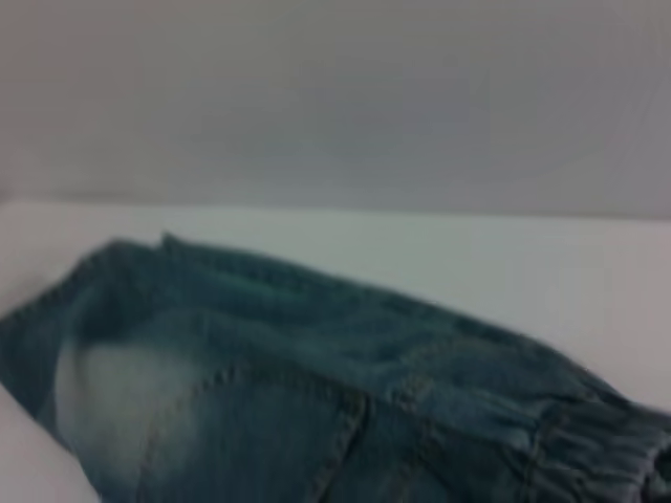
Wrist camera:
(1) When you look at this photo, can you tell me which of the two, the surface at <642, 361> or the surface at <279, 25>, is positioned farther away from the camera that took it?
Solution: The surface at <279, 25>
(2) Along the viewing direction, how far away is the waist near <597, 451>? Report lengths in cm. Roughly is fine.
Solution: 26 cm
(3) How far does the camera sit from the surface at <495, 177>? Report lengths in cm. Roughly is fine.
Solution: 42 cm
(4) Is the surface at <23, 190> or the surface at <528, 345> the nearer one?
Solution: The surface at <528, 345>
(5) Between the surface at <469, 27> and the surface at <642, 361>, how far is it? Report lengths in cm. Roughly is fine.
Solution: 20 cm
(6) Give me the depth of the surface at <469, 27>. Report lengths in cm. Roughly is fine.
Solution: 35 cm
